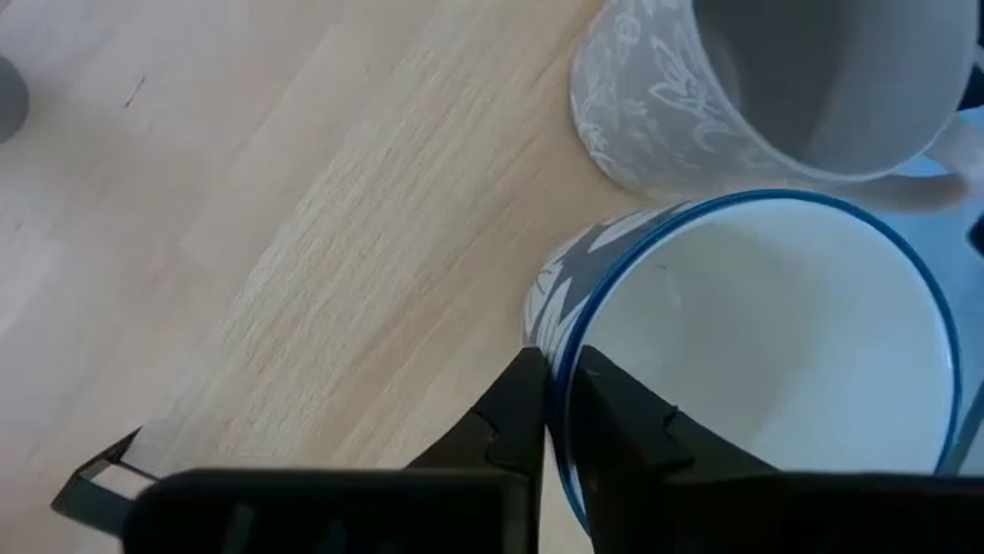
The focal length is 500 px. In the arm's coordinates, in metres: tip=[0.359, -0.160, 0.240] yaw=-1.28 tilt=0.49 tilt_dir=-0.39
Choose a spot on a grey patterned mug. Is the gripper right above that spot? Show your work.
Grey patterned mug: at (754, 297)
Going straight down, the gripper lands at: (444, 333)
Error right in the image ≈ 0.068 m
Error up in the image ≈ 0.016 m
Image right, in the arm's axes = (cos(yaw), sin(yaw)) = (cos(-1.28), sin(-1.28)) = (0.287, -0.958)
Image up, in the arm's axes = (-sin(yaw), cos(yaw)) = (0.958, 0.287)
Move = error right × image right + error up × image up = 0.068 × (0.287, -0.958) + 0.016 × (0.958, 0.287) = (0.035, -0.061) m
New position = tip + move = (0.359, -0.160) + (0.035, -0.061) = (0.394, -0.221) m
Length of the move = √(0.035² + (-0.061)²) = 0.070 m
Lined up (within 0.02 m)? 0.070 ≥ 0.02, so no
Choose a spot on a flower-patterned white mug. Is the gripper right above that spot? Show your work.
Flower-patterned white mug: at (749, 91)
Going straight down, the gripper lands at: (444, 333)
Error right in the image ≈ 0.129 m
Error up in the image ≈ 0.106 m
Image right, in the arm's axes = (cos(yaw), sin(yaw)) = (cos(-1.28), sin(-1.28)) = (0.287, -0.958)
Image up, in the arm's axes = (-sin(yaw), cos(yaw)) = (0.958, 0.287)
Move = error right × image right + error up × image up = 0.129 × (0.287, -0.958) + 0.106 × (0.958, 0.287) = (0.139, -0.093) m
New position = tip + move = (0.359, -0.160) + (0.139, -0.093) = (0.498, -0.253) m
Length of the move = √(0.139² + (-0.093)²) = 0.167 m
Lined up (within 0.02 m)? 0.167 ≥ 0.02, so no
